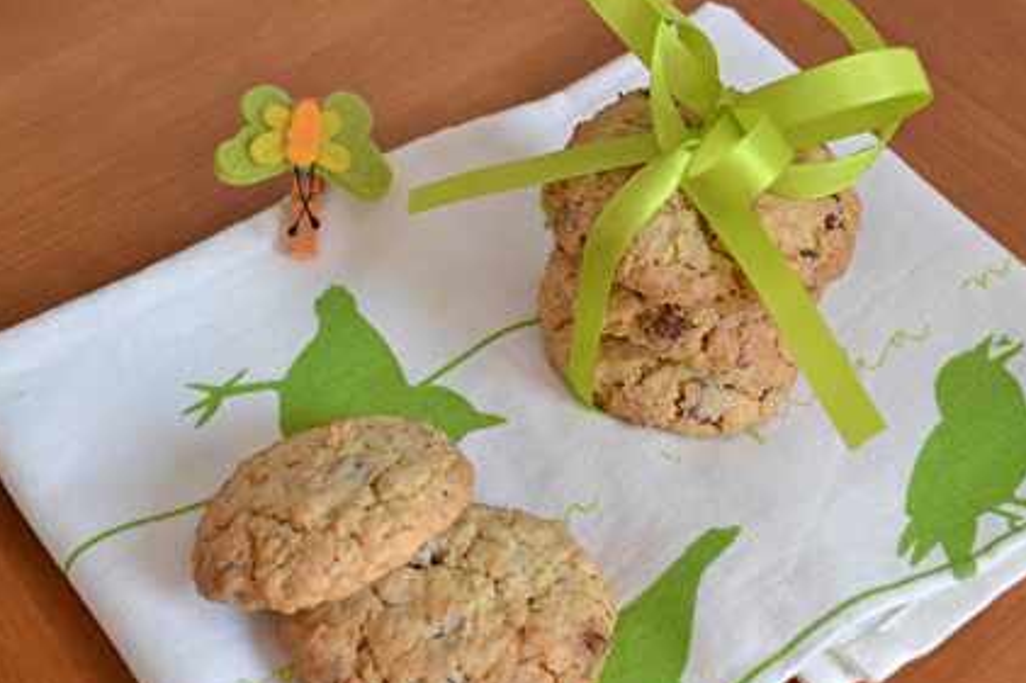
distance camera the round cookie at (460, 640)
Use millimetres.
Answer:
The camera is 541mm from the round cookie at (460, 640).
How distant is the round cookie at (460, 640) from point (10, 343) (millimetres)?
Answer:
About 162mm, straight-line.
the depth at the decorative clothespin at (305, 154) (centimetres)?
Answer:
63.2cm.
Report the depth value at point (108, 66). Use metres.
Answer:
0.708m, roughly.
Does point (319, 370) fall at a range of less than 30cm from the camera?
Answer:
No.
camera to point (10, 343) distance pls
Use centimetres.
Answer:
Roughly 62.1cm.
